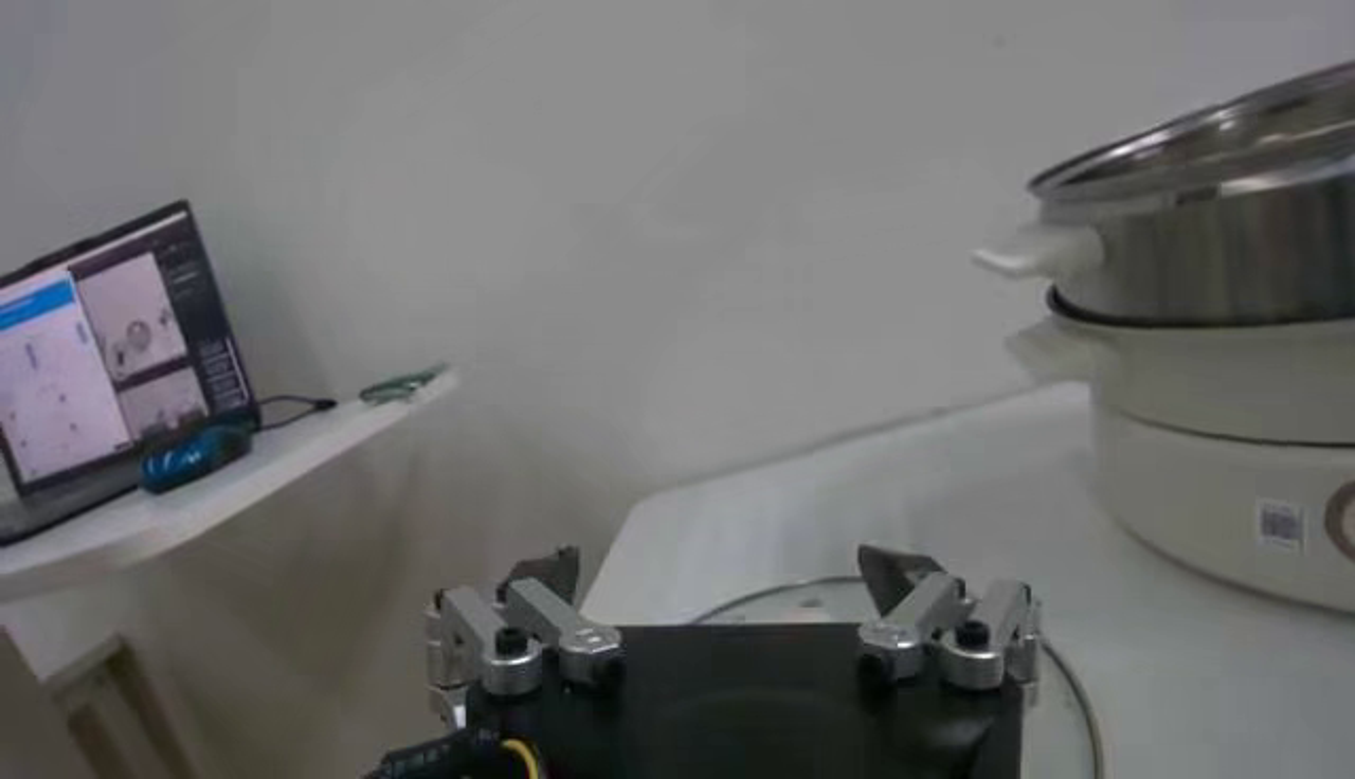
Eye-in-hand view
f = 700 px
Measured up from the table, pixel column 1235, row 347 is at 5.4 inches.
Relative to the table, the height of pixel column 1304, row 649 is 0.0 inches.
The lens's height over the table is 10.5 inches.
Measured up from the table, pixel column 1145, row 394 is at 4.2 inches.
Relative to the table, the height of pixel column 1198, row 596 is 0.0 inches.
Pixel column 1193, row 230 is 7.5 inches above the table.
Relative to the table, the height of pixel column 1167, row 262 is 7.0 inches.
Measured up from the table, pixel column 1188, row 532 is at 1.3 inches.
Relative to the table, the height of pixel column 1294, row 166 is 8.3 inches.
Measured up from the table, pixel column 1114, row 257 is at 7.1 inches.
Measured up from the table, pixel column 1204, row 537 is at 1.3 inches.
